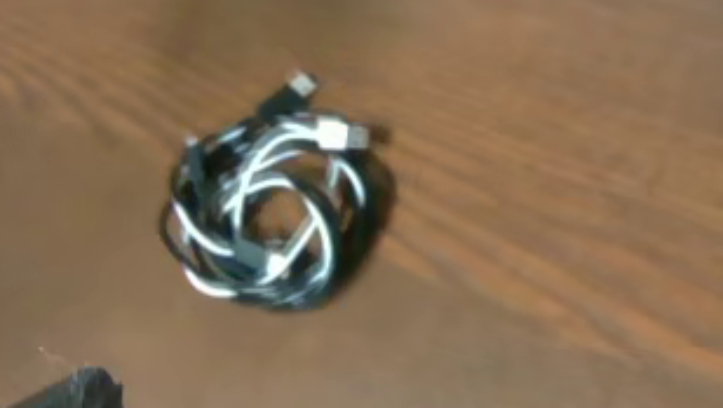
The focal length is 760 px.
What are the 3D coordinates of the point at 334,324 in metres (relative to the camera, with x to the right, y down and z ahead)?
(-0.012, 0.063, 0.409)

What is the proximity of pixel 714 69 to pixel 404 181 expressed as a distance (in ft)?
0.59

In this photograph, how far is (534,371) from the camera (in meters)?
0.36

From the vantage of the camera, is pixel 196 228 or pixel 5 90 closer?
pixel 196 228

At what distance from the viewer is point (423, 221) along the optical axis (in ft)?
1.35

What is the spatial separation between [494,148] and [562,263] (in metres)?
0.08

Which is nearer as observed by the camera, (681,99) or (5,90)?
(681,99)

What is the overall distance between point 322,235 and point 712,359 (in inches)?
7.85

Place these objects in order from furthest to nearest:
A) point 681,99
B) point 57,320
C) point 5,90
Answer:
point 5,90
point 57,320
point 681,99

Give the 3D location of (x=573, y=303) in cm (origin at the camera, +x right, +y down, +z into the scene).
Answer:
(10.4, 4.9, 36.3)

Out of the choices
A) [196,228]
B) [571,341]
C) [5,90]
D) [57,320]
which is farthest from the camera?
[5,90]

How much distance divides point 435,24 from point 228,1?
0.512ft

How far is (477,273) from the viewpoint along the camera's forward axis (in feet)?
1.27

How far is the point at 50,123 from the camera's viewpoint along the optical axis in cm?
55.0

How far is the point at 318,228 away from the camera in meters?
0.41

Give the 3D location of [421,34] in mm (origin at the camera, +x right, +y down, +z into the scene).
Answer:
(38, -104, 464)

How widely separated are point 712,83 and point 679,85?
1.7 cm

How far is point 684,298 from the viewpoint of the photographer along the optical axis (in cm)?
34.2

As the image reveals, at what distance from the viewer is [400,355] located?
0.39 m

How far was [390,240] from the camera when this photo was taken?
0.42 m

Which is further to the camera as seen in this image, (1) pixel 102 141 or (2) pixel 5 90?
(2) pixel 5 90

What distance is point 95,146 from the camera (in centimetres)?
52.5

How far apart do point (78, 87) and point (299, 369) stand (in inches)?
10.73
